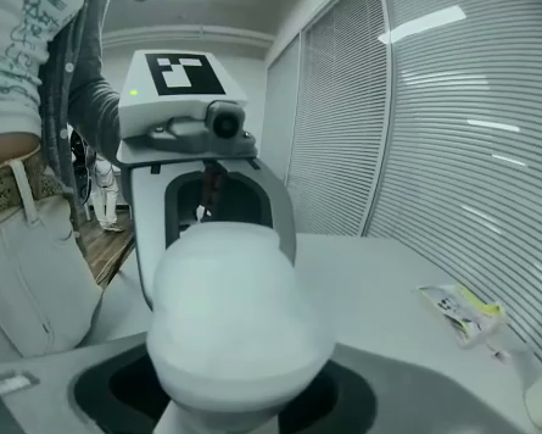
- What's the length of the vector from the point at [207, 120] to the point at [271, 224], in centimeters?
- 8.5 centimeters.
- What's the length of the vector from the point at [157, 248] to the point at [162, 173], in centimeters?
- 5.0 centimeters.
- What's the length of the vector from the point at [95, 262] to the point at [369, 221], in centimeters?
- 219.6 centimeters.
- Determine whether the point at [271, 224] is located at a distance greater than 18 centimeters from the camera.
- No.
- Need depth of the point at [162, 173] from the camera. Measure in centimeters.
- 10.1 centimeters.
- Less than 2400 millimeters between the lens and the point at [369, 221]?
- Yes.
